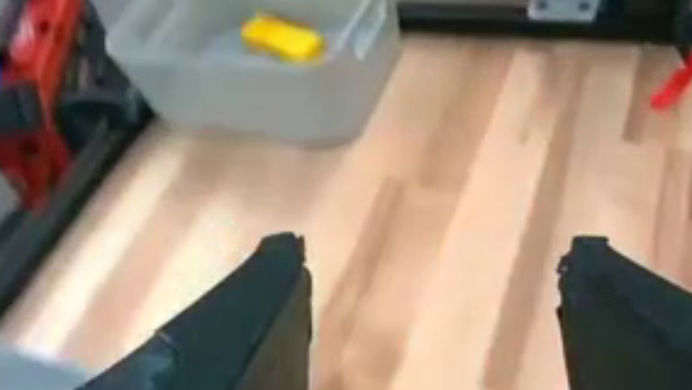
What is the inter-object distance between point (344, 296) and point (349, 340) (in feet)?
0.10

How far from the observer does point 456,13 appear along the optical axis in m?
0.60

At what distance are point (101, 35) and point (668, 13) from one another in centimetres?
171.1

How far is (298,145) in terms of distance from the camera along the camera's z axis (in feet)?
1.89

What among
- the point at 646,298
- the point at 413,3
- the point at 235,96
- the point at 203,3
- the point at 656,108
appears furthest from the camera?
the point at 203,3

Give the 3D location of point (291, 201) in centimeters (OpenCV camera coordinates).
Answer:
(-3.7, 0.3, 54.0)

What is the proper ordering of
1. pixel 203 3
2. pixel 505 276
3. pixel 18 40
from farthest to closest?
pixel 18 40 > pixel 203 3 > pixel 505 276

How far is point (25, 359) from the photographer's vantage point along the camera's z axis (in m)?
0.44

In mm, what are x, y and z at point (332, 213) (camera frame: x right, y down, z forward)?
(-8, 11, 524)

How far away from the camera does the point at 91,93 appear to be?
0.62m

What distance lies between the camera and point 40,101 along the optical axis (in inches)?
62.78

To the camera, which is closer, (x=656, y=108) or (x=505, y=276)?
(x=505, y=276)

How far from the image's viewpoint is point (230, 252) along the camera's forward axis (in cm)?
52.5

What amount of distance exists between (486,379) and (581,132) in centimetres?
18.4

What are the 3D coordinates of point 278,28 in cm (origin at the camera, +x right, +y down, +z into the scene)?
(-5.6, -14.0, 65.2)

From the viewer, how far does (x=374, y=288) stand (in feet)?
1.56

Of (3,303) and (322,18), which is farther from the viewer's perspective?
(322,18)

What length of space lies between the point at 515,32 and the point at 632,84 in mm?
100

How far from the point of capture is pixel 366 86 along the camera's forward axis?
0.56 meters

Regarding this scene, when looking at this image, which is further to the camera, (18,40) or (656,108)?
(18,40)

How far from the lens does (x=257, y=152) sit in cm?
58.3

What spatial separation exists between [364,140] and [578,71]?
16.0 centimetres

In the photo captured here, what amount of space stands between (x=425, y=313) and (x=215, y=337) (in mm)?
388
